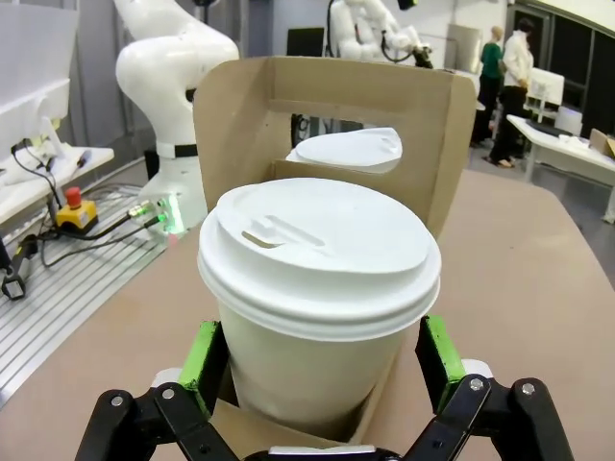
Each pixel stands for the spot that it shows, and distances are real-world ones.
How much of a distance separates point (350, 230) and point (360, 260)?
17mm

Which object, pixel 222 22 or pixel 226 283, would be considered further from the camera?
pixel 222 22

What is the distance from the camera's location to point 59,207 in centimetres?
71.7

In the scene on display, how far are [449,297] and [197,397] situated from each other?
1.035ft

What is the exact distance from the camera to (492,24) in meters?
4.662

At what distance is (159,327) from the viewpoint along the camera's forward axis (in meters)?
0.304

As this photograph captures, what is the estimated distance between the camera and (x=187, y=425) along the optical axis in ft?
0.266

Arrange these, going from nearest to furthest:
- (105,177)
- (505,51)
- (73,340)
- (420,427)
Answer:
(420,427)
(73,340)
(105,177)
(505,51)

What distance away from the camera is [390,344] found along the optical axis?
0.111 meters

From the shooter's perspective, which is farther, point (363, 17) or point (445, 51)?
point (445, 51)

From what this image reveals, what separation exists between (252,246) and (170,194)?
617 mm

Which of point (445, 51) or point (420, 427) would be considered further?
point (445, 51)

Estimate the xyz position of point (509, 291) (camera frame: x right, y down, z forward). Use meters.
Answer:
(0.238, 0.063, 0.363)

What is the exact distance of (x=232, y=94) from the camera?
138 mm

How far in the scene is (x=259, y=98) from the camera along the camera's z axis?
154 millimetres

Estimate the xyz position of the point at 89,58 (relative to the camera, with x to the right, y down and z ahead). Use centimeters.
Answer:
(-182.0, -150.9, 227.0)

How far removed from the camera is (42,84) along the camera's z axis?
2.406ft

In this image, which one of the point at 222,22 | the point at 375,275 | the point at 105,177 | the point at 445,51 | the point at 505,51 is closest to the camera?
the point at 375,275

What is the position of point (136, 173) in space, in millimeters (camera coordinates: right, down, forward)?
(-1560, -593, 2934)

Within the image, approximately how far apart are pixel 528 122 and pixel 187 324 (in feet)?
5.803

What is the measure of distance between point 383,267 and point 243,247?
3.9 cm

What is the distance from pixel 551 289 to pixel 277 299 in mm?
416

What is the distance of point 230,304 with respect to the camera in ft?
0.318
